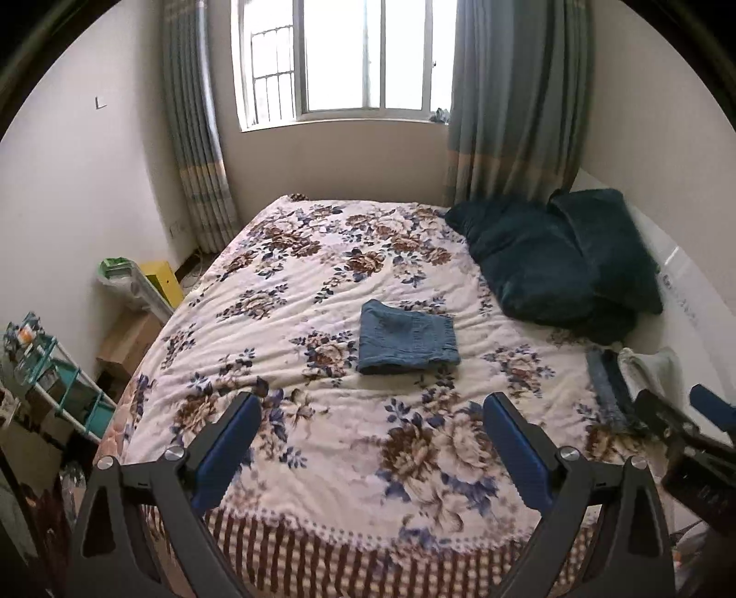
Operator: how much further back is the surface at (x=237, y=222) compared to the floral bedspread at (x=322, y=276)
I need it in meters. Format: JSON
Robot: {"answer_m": 0.92}
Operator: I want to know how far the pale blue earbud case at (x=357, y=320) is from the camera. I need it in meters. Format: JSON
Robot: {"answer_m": null}
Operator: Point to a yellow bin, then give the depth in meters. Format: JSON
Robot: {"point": [159, 276], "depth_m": 1.36}
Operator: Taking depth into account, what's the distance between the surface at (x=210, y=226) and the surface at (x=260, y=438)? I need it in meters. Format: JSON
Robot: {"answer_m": 1.90}
